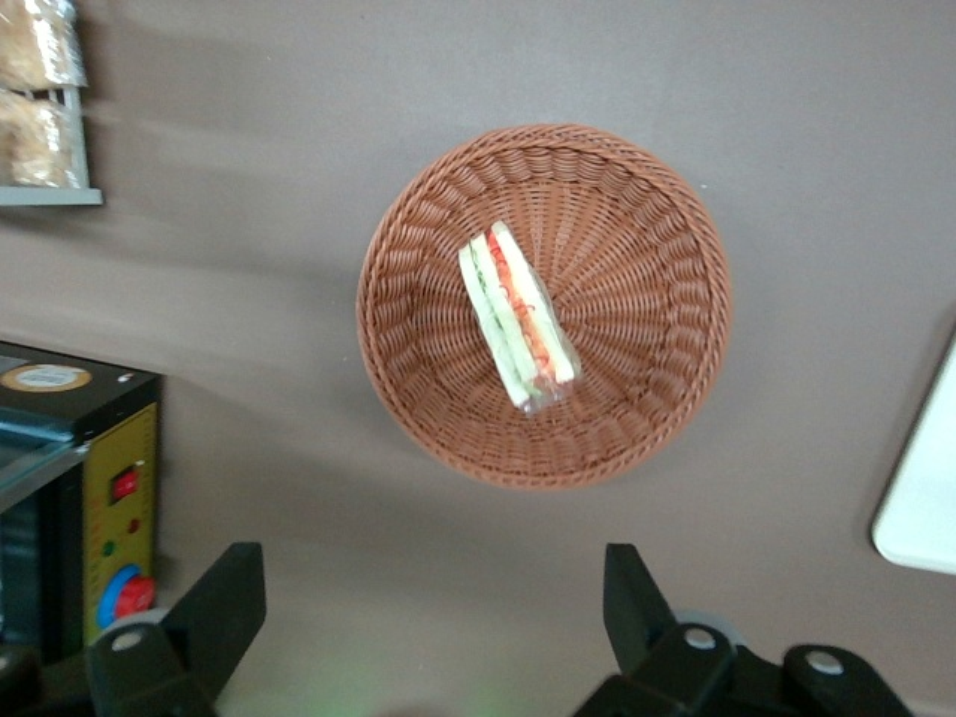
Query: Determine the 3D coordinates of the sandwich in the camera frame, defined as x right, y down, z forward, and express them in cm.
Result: [2.7, -3.5, 42.1]
